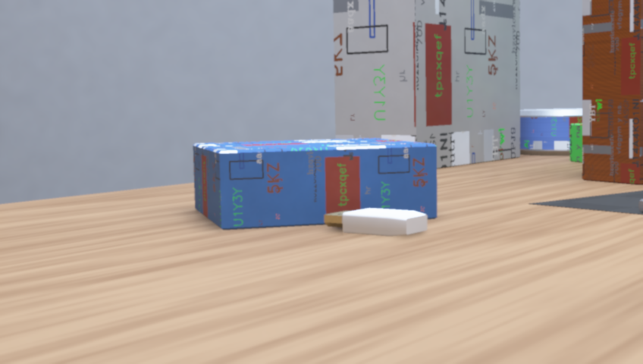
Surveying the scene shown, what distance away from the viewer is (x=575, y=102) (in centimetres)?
307.6

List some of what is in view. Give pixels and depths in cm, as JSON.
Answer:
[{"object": "plug", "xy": [378, 221], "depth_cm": 33.1}]

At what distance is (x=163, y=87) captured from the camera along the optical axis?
298.6cm

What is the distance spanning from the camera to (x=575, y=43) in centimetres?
306.1

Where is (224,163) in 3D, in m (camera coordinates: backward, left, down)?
(-0.352, 0.035, -0.007)

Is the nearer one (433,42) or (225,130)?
(433,42)

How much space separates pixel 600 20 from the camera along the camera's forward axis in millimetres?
515

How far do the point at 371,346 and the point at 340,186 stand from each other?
18.3 cm

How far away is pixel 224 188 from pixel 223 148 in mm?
25

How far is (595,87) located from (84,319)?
0.374 meters

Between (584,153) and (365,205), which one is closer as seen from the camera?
(365,205)

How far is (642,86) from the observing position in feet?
1.620

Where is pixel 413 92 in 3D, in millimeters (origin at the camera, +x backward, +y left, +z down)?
(-616, -58, -56)

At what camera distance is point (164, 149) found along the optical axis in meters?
3.002

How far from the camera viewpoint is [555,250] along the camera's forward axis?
293 mm

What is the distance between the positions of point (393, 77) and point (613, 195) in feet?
0.681

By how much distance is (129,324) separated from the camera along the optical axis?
20.6 centimetres

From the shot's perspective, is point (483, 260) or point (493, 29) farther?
point (493, 29)
